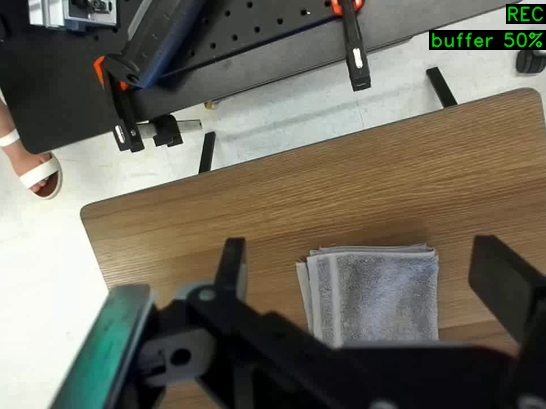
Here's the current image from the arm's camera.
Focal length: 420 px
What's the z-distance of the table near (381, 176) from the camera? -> About 524 millimetres
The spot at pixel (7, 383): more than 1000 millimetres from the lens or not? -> Yes
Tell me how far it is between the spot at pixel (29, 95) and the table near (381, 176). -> About 473 millimetres
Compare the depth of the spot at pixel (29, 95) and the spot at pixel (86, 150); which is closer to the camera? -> The spot at pixel (29, 95)
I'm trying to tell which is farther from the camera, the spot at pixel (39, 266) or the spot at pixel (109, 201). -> The spot at pixel (39, 266)
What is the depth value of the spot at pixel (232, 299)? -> About 110 millimetres
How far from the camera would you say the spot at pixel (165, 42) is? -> About 443 millimetres
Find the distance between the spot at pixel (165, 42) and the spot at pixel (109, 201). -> About 273 millimetres
